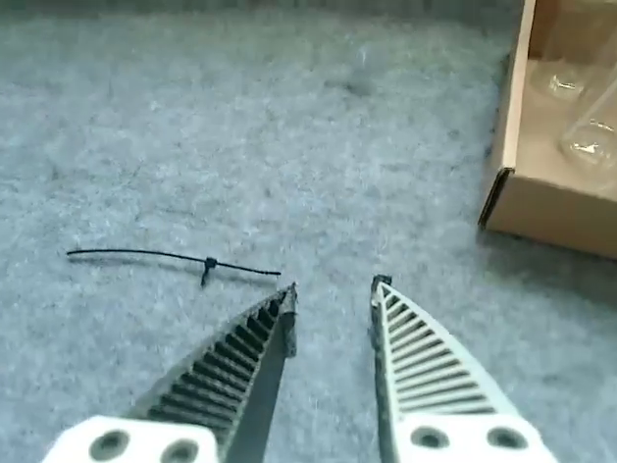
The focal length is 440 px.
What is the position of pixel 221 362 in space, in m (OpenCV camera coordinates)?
(-0.020, 0.030, 0.101)

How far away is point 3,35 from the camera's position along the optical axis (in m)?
0.342

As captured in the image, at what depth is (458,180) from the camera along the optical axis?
23.3 centimetres

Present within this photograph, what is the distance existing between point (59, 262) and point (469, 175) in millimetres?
215

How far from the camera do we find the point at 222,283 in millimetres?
209

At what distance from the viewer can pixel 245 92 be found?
11.20 inches

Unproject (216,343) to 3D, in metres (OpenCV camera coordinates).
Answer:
(-0.022, 0.027, 0.107)

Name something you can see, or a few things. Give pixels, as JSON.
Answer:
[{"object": "thin black cable tie", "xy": [210, 263]}]

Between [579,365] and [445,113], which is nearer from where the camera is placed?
[579,365]

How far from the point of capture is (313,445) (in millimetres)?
168

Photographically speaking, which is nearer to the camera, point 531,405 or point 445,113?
point 531,405

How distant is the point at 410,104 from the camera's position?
26.8 cm

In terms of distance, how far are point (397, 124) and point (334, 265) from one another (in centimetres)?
10.1

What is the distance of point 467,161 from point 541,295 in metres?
0.082

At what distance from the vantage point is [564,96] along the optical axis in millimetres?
260

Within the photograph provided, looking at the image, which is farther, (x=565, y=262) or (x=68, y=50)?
(x=68, y=50)

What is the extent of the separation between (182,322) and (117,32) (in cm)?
24.6

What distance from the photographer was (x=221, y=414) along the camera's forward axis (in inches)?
3.43
